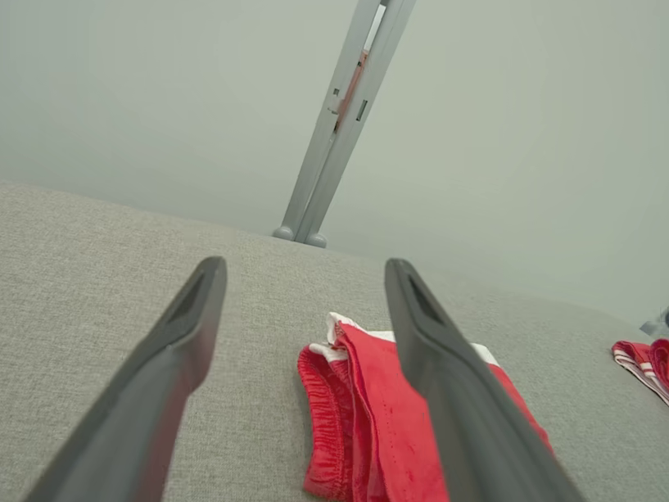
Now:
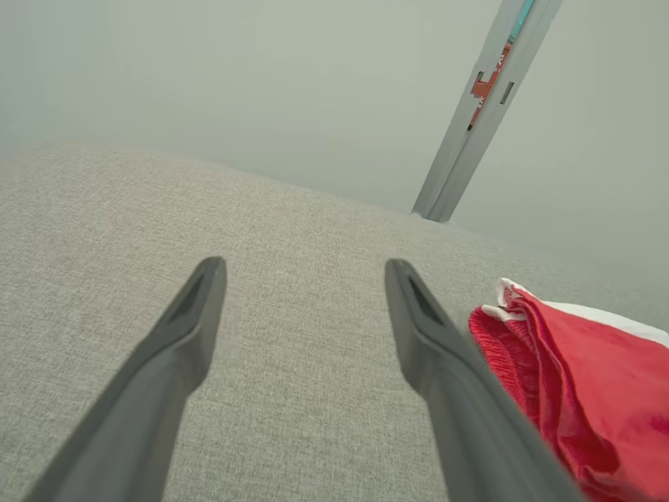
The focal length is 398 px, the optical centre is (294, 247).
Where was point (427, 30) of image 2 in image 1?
[282, 45]
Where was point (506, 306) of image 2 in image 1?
[333, 343]
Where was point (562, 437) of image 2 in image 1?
[370, 496]
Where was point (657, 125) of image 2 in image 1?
[491, 141]
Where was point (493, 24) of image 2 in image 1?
[344, 43]
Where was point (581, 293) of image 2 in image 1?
hidden
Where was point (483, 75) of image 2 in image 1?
[339, 93]
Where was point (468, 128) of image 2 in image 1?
[328, 144]
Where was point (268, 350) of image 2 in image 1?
[53, 431]
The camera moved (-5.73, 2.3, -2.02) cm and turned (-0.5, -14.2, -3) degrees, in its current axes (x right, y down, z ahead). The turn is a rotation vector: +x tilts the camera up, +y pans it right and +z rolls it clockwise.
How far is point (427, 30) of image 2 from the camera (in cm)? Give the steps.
Match in image 1: (282, 45)
Lens distortion: small
Without the rotation = (282, 45) rotated by (0.5, 14.2, 3) degrees = (393, 37)
Disparity in x = 393 - 427 = -34 px
Pixels from centre = 393 - 294 = 99 px
Depth = (focal length * move right - pixels from centre * move ahead) / disparity = (398 * (-5.73) - 99 * (-2.02)) / (-34) = (-2280.54 - (-199.98)) / (-34) = -2080.56 / (-34) = 61.2 cm
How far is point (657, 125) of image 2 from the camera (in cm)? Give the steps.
Match in image 1: (491, 141)
Lens distortion: too large to triangulate
Estimated depth ~ 62.2 cm
